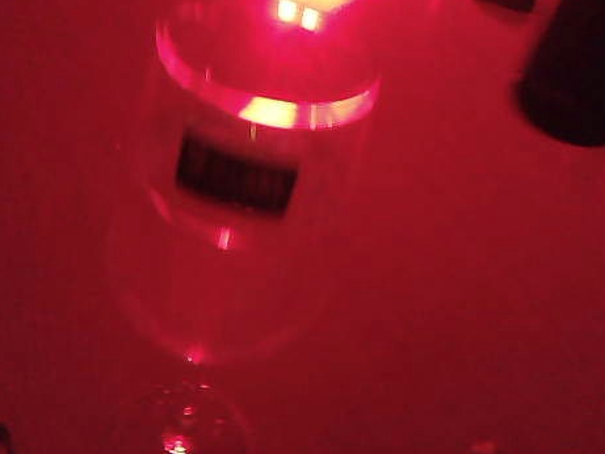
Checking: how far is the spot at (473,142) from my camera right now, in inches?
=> Around 23.0 in.
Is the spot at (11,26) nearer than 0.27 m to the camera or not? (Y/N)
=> N.
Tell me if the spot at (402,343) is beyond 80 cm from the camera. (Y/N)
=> N.
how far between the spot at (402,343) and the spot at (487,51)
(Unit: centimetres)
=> Around 49.8 cm.
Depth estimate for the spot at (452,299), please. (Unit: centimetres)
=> Around 42.3 cm.
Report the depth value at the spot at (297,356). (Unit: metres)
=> Around 0.361 m.
